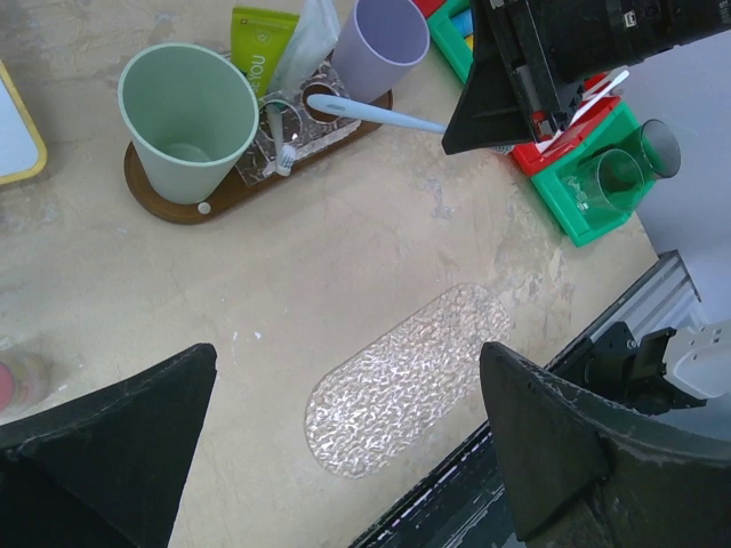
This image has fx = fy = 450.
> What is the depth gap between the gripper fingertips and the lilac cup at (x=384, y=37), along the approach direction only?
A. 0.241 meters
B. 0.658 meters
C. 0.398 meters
C. 0.398 meters
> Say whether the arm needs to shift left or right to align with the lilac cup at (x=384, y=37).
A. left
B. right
B. right
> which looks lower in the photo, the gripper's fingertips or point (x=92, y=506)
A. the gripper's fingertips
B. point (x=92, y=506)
B. point (x=92, y=506)
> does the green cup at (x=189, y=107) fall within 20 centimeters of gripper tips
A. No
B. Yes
A. No
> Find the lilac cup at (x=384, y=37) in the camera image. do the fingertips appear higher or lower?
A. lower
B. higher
A. lower
